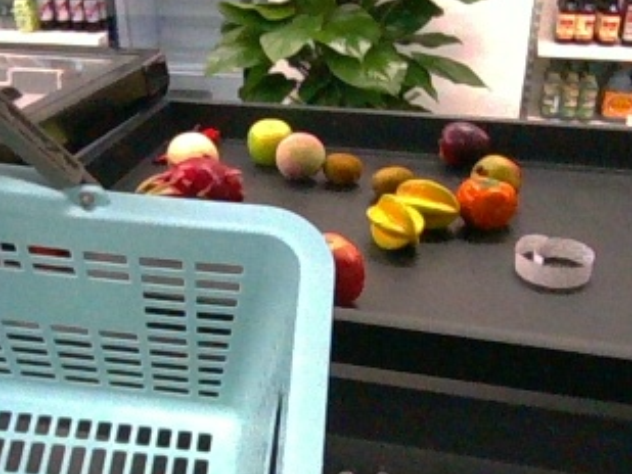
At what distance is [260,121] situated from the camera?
1437 mm

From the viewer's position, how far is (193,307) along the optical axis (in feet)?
1.522

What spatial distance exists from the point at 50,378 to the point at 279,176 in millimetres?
878

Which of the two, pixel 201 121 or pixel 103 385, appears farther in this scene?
pixel 201 121

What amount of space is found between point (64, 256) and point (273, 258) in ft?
0.376

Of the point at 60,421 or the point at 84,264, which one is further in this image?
the point at 60,421

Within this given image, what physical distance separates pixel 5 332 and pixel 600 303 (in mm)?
744

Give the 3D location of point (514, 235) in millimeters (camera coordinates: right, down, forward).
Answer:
(279, 0, 1171)

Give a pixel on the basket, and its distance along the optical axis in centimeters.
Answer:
(31, 401), 54.2 centimeters

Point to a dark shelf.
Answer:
(602, 311)

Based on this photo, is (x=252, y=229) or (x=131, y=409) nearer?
(x=252, y=229)

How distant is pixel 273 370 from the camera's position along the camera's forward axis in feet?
1.514

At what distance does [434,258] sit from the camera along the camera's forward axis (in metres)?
1.111

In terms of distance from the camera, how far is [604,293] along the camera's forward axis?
103.0cm

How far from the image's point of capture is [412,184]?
1205 millimetres

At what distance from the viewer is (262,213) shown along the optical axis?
1.400ft

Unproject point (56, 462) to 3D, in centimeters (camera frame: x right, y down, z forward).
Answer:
(-17.4, 15.1, 52.5)

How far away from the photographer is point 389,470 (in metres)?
0.738

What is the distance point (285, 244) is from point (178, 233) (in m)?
0.055
